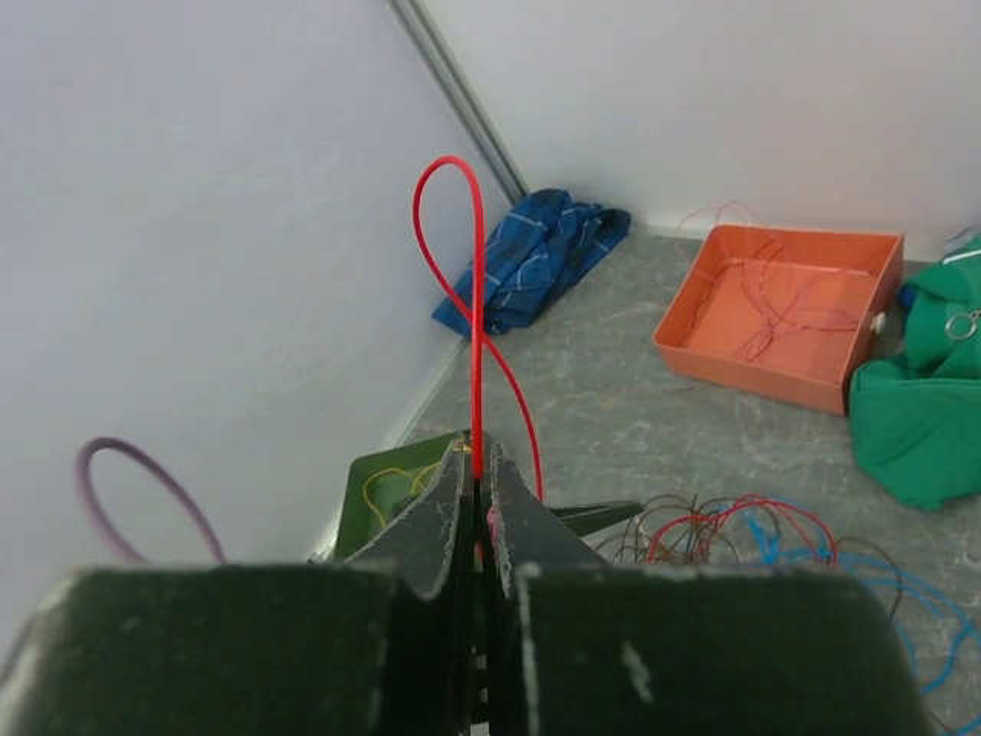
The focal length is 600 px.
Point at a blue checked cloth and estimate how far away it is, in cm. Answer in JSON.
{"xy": [549, 238], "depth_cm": 86.2}
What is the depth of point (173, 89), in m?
0.616
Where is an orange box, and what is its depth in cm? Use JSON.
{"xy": [771, 313], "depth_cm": 67.8}
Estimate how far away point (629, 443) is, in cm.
67.8
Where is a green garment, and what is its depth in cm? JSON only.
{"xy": [914, 402], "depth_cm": 47.8}
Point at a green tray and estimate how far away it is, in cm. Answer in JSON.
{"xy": [390, 489], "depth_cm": 80.7}
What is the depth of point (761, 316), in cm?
68.2
